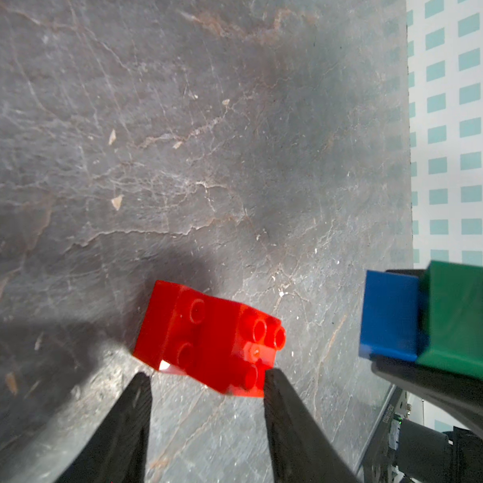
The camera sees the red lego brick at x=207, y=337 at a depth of 110 mm.
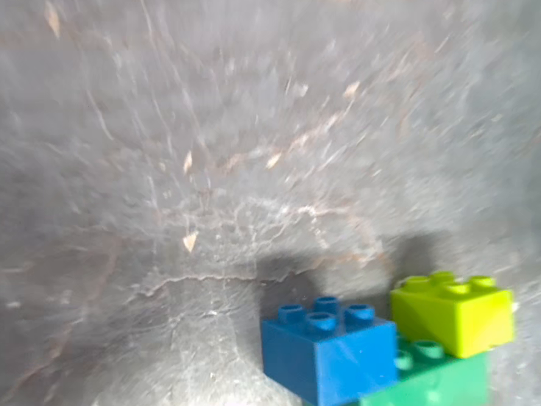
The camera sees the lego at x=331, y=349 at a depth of 123 mm.
